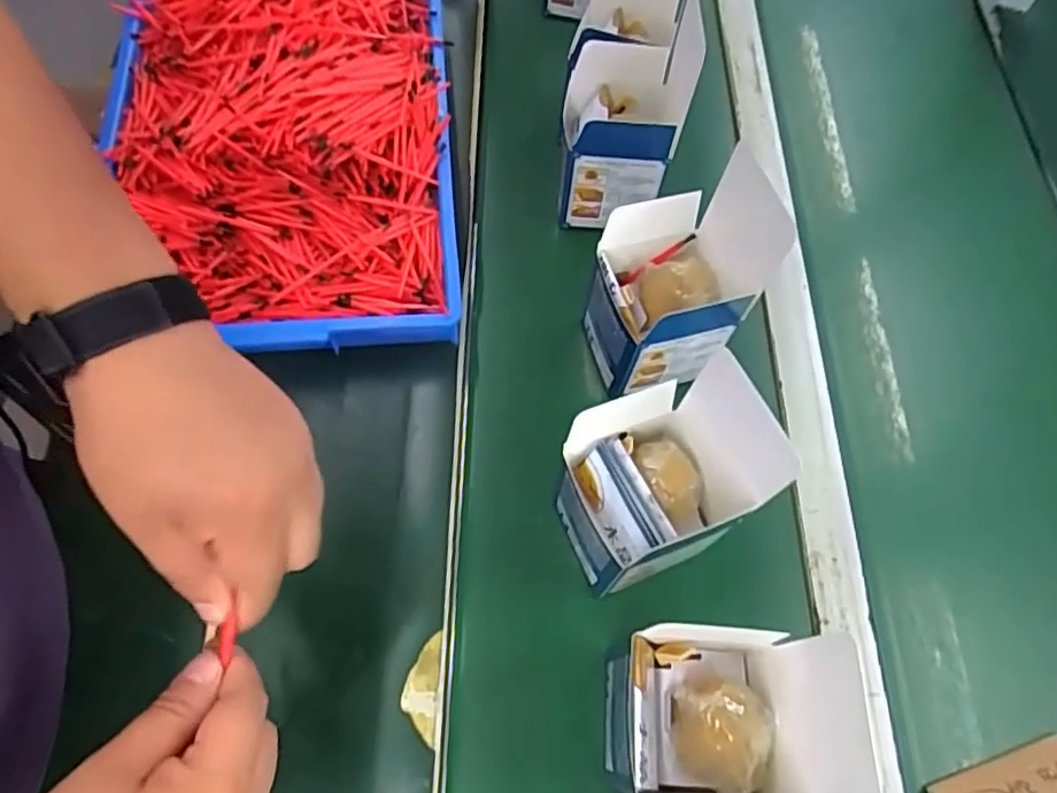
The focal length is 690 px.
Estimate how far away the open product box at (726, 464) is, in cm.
44.3
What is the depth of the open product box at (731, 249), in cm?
49.7
